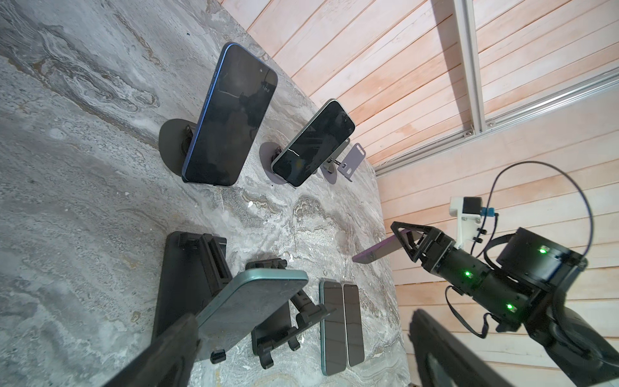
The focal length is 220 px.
How much approach distance remains between the fingertips and the purple phone near (381, 249), in mm?

~296 mm

How far to the side of the end effector does the purple phone near (381, 249) lie, in mm?

162 mm right

The gripper must shift which way to line up with the teal phone near (254, 301), left or right?

Left

How far forward until the jaws are level with the teal phone near (254, 301), in mm?

~52 mm

